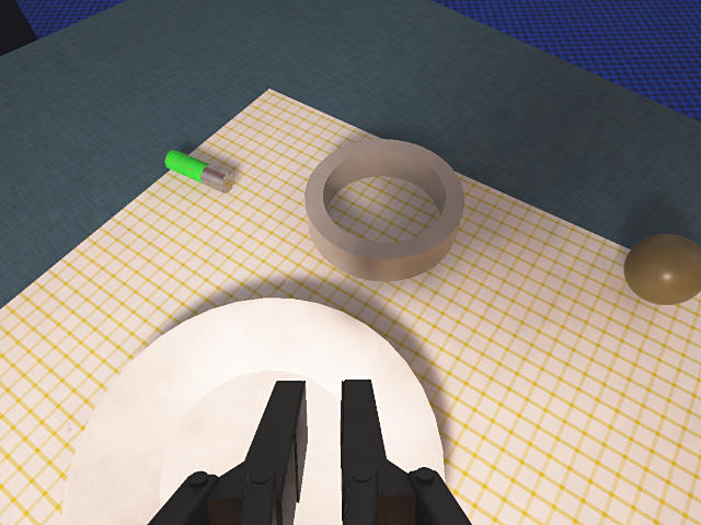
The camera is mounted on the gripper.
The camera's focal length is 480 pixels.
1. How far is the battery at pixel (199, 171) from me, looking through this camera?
326 mm
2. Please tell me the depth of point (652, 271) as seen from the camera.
255 mm
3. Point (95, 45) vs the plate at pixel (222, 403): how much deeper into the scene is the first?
190 mm
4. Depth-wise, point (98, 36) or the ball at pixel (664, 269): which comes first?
The ball at pixel (664, 269)
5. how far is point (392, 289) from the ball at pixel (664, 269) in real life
144 mm
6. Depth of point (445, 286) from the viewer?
287 mm
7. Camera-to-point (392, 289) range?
287 mm
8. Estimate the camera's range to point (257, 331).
259 mm
